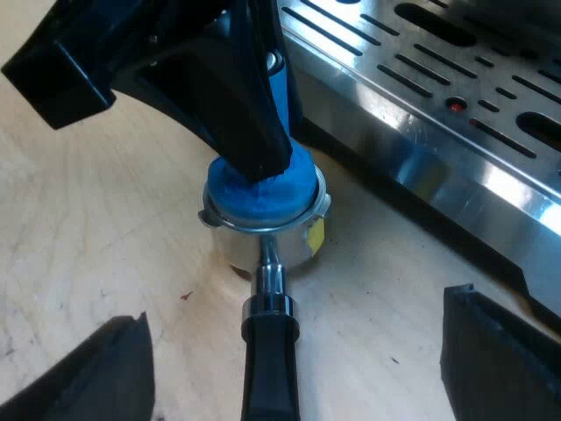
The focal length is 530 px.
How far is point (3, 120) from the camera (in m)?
0.350
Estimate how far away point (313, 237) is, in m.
0.265
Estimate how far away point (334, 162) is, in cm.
32.7
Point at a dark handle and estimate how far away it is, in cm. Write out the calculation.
Location: (269, 335)
Edge pixels: (245, 367), (295, 367)
Size in the image = 295 - 245 = 50 px
Real size ≈ 2.0 cm
Depth = focal length × real size / size in the image = 530 × 2.0 / 50 = 21.2 cm
